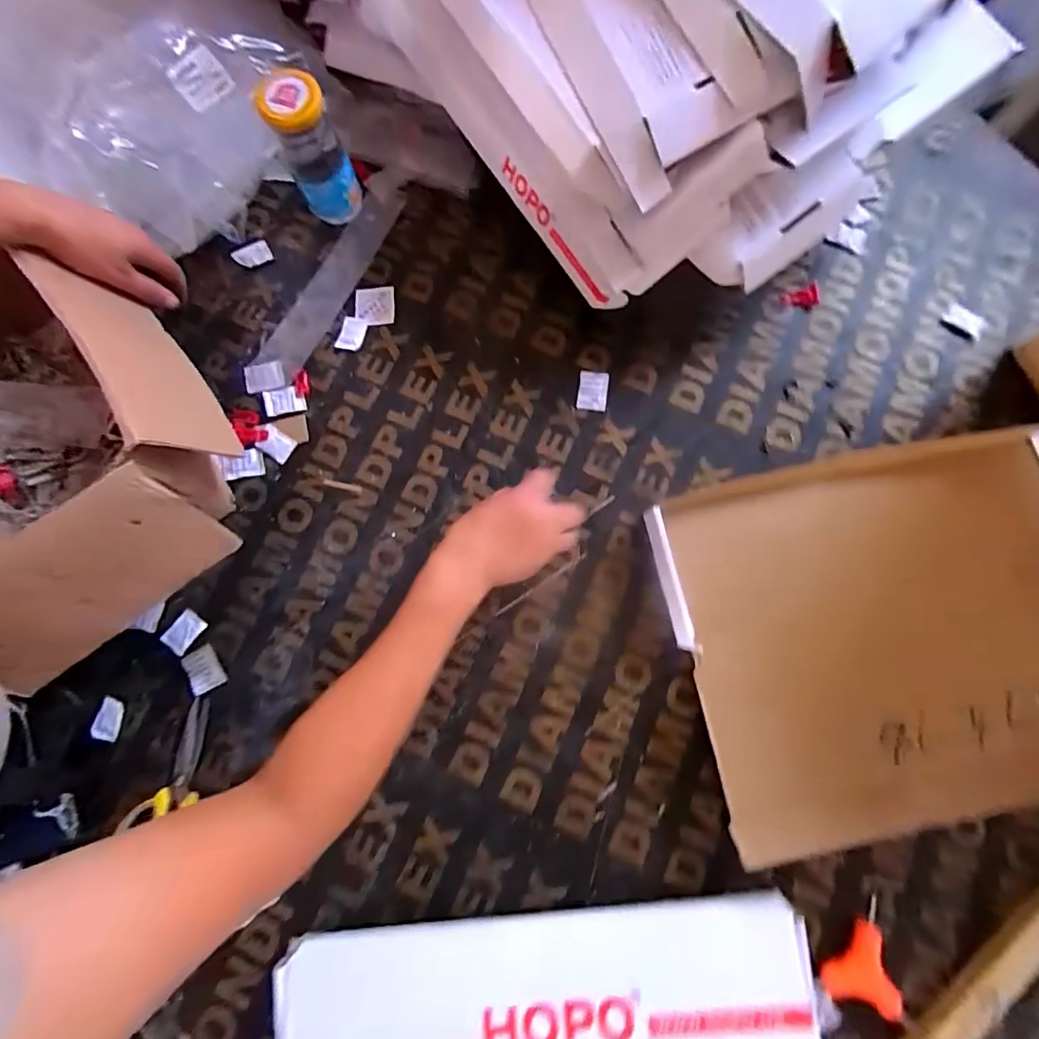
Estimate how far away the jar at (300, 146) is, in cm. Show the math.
Endpoints: (271, 71), (351, 220)
Real span ≈ 17.1 cm
Span in the image = sqrt((351 - 271)^2 + (220 - 71)^2) = 169 px
Focal length ≈ 490 px
Distance from the camera = focal length * real span / span in the image = 490 * 17.1 / 169 = 49.6 cm
